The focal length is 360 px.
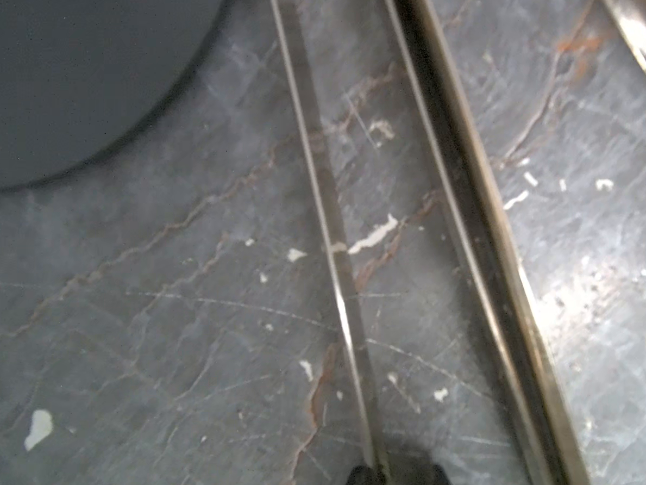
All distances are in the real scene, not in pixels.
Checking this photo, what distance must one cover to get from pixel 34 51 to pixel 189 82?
0.032 metres

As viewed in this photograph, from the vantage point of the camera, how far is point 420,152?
8.4 centimetres

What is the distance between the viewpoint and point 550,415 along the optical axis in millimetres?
81

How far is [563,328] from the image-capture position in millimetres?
80

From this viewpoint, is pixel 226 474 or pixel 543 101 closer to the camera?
pixel 543 101

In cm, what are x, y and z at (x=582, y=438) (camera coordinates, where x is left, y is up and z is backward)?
(-6.8, -4.8, -8.1)

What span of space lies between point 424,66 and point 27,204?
9.7cm

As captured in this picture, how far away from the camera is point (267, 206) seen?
0.302ft

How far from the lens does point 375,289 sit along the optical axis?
0.088 metres

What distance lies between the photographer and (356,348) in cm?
9.0

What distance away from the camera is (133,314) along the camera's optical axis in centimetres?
10.0

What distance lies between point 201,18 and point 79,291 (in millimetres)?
67

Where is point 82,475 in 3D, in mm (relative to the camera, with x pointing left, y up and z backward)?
(62, -58, -106)

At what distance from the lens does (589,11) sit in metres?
0.075

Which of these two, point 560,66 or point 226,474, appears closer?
point 560,66

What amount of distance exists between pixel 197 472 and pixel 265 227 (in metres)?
0.064

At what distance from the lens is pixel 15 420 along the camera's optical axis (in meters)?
0.108

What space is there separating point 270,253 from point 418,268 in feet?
0.119

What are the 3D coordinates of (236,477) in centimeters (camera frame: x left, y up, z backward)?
(2.2, -5.8, -9.9)

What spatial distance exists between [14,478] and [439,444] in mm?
112
